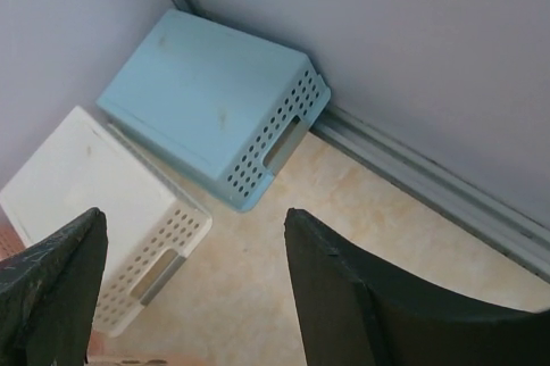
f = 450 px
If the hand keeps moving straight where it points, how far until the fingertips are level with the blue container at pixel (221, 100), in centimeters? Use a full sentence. Along where the gripper points, the separation between its tips and the blue container at pixel (221, 100) is 33.4 cm.
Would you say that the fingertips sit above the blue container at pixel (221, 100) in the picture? No.
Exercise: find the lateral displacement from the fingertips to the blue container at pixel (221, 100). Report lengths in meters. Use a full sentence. Centering the tool tip on the blue container at pixel (221, 100) calls for a sideways translation of 0.020 m right.
